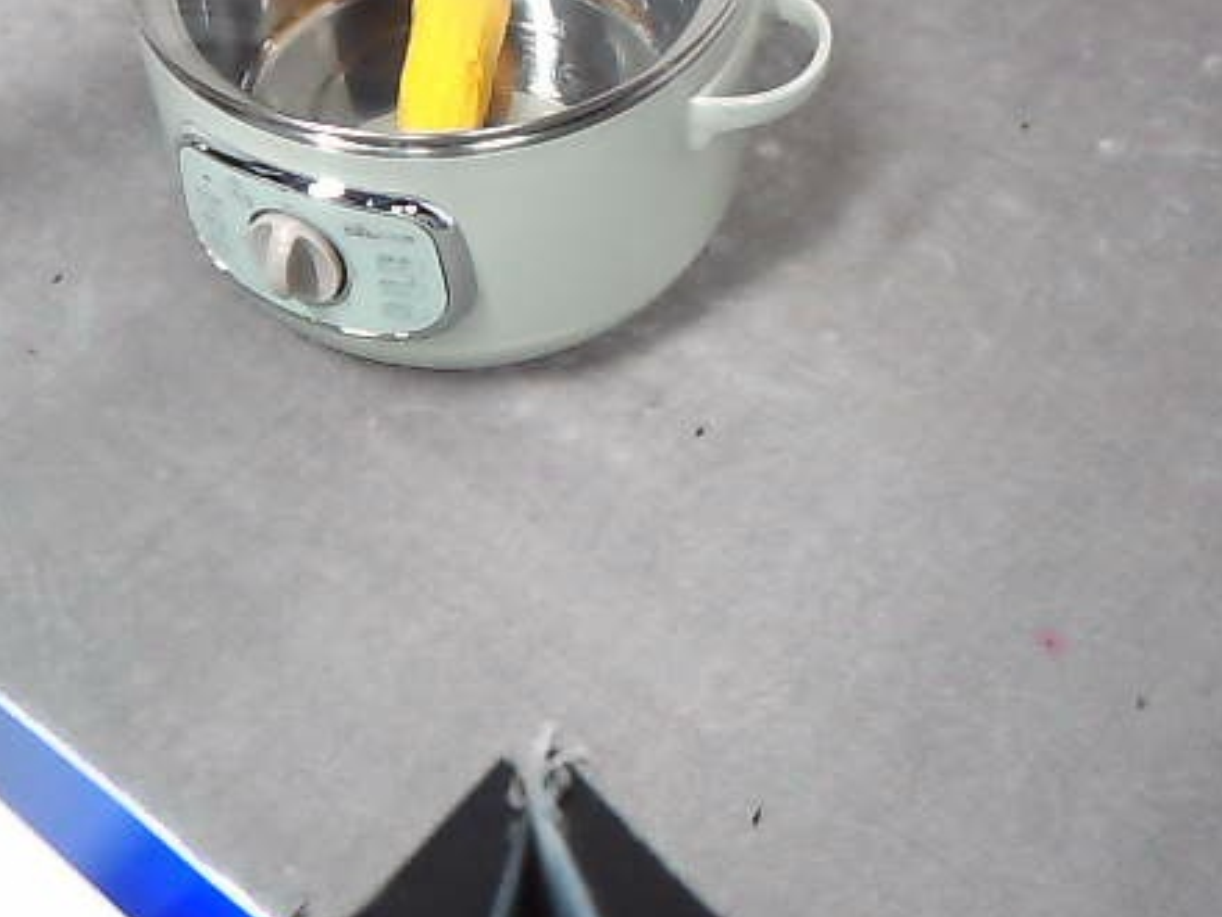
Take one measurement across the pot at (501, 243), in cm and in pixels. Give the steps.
Physical span: about 22.9 cm
Opposite edges: (162, 126), (759, 126)
Apparent span = 759 - 162 = 597 px
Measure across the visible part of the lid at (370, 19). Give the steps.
Physical span: about 22.3 cm
Opposite edges: (140, 19), (726, 19)
Apparent span = 726 - 140 = 586 px
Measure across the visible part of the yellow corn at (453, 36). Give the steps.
Physical span: about 3.9 cm
Opposite edges: (411, 30), (502, 43)
Apparent span = sqrt((502 - 411)^2 + (43 - 30)^2) = 92 px
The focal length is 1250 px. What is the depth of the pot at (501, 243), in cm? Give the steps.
Distance from the camera = focal length * physical span / apparent span = 1250 * 22.9 / 597 = 47.9 cm
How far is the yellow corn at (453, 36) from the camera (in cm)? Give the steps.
Distance from the camera = focal length * physical span / apparent span = 1250 * 3.9 / 92 = 53.0 cm
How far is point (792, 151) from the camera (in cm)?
59.7
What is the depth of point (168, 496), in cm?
51.1
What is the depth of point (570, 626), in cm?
48.0
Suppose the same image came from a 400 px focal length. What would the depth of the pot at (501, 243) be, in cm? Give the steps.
Distance from the camera = focal length * physical span / apparent span = 400 * 22.9 / 597 = 15.3 cm
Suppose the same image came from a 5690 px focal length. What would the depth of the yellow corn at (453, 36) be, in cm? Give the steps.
Distance from the camera = focal length * physical span / apparent span = 5690 * 3.9 / 92 = 241.2 cm
